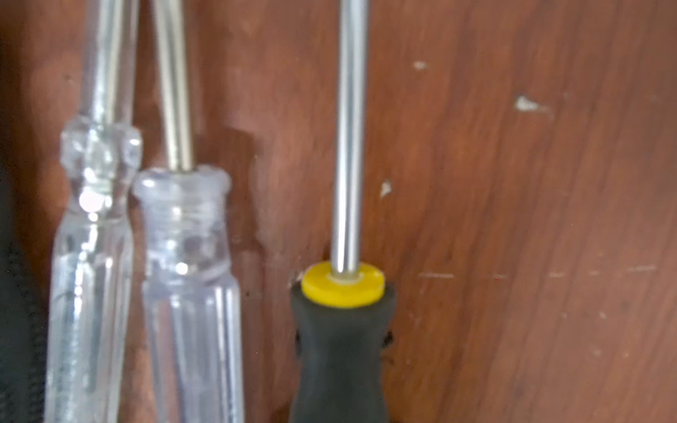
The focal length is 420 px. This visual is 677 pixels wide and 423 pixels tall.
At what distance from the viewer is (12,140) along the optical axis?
77mm

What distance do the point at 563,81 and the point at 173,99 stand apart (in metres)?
0.066

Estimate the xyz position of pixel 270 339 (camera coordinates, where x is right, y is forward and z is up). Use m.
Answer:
(-0.014, 0.086, -0.025)

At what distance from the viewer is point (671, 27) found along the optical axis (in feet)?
0.225

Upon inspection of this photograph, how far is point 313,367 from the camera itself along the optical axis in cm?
7.6

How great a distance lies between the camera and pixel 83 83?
71mm

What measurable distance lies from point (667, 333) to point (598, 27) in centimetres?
5.9

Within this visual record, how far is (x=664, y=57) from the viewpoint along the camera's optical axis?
0.070 m

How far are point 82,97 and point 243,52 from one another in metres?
0.028

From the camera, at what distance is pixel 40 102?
0.244 feet

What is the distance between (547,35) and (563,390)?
6.7 centimetres

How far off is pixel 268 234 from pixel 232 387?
30 millimetres

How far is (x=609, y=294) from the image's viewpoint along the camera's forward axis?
8.2 centimetres

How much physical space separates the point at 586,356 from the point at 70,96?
0.109m

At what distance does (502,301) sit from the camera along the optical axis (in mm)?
83

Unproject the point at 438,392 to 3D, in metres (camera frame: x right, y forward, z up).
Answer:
(0.021, 0.089, -0.036)

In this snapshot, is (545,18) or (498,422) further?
(498,422)

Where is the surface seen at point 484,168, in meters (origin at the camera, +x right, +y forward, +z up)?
(0.026, 0.076, 0.007)

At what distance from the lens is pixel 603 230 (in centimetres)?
7.8
